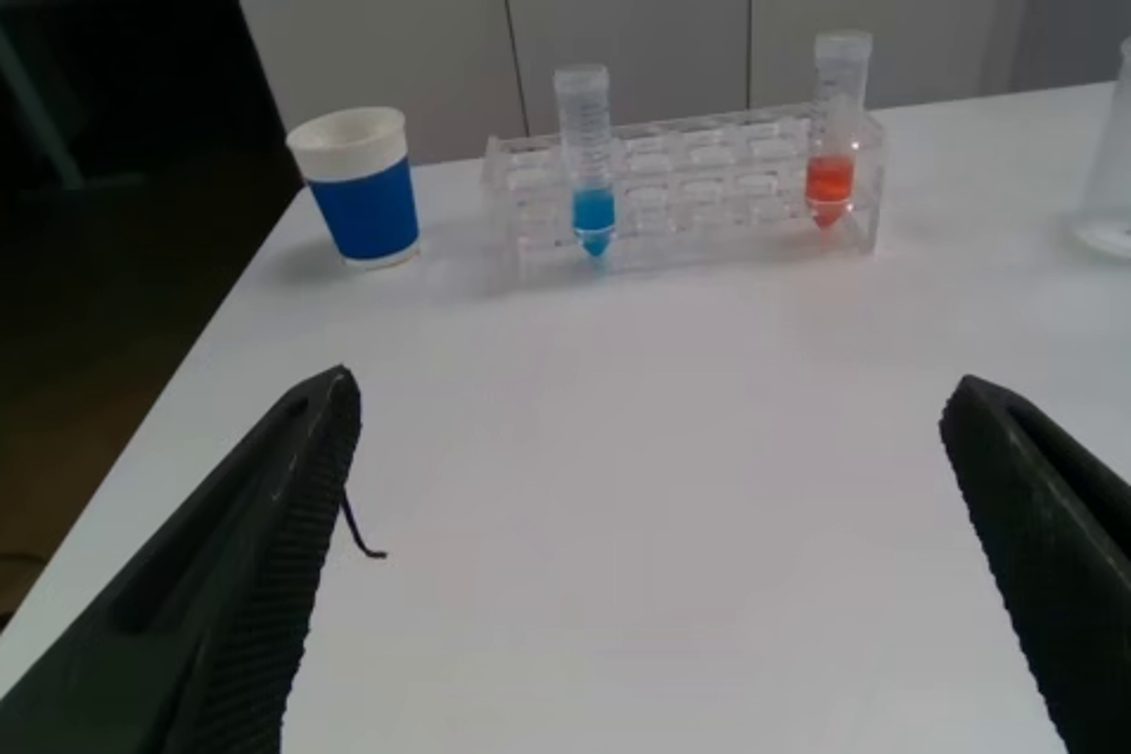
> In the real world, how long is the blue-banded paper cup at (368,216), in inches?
4.2
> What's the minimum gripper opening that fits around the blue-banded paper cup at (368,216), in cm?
6.2
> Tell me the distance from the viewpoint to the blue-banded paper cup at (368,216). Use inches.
20.1
